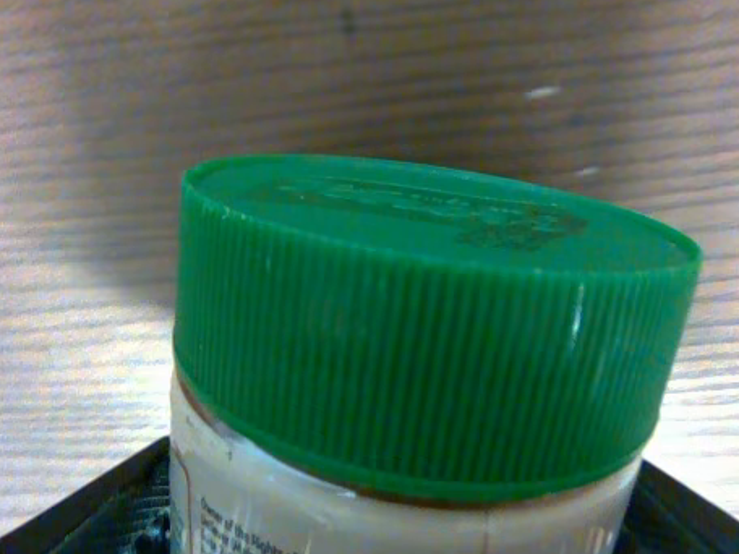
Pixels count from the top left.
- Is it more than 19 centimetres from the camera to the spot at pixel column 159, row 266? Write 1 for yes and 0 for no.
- 0
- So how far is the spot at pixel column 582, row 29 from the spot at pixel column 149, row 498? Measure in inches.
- 4.3 inches
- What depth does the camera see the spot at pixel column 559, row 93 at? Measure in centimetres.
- 9.7 centimetres
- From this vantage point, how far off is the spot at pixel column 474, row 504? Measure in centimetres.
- 6.0 centimetres
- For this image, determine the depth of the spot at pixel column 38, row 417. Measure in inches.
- 5.1 inches
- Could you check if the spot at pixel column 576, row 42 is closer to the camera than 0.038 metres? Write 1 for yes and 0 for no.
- 0
